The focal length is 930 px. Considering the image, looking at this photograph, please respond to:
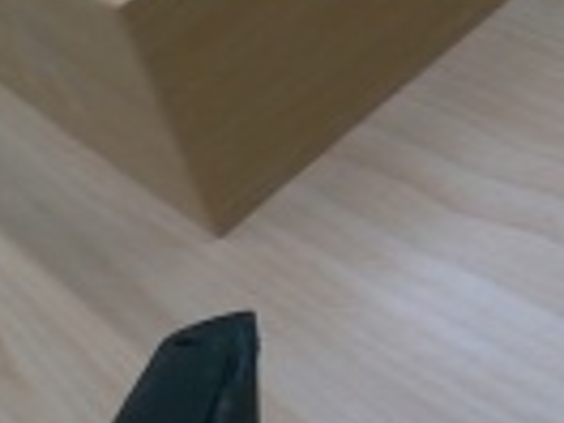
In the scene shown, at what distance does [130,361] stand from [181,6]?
8.6 cm

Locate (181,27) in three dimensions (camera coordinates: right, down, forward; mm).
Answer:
(-21, -40, 215)

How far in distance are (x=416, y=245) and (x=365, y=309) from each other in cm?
2.3

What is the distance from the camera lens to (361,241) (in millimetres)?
242

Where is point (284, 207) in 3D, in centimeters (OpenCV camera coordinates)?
(0.1, -0.1, 25.7)

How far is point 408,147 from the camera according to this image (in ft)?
0.858

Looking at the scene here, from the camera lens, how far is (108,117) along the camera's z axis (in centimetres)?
25.7

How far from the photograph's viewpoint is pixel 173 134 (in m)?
0.228

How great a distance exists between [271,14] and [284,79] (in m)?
0.019

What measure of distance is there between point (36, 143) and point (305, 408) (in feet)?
0.445

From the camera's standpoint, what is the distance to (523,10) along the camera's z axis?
290 mm

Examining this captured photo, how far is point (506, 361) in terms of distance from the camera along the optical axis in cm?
20.8

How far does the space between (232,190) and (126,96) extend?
36 millimetres

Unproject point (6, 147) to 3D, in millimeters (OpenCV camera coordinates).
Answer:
(-84, -19, 301)

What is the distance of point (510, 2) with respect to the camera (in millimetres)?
295

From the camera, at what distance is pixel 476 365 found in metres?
0.209

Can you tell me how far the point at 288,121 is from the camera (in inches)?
9.90
